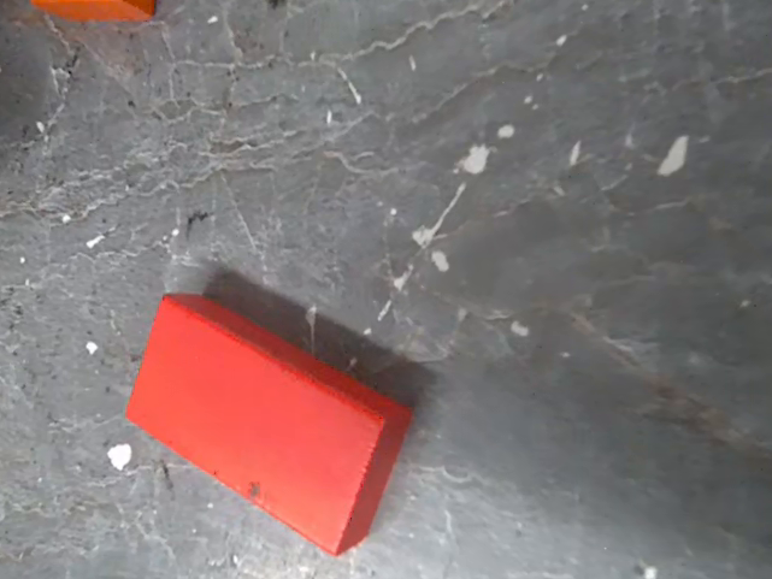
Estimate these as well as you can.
Confirm or deny: the red block located at column 267, row 418 is wider than 8 centimetres. (Y/N) -> N
Sanity check: how long is the red block located at column 267, row 418 really? -> about 6.2 centimetres
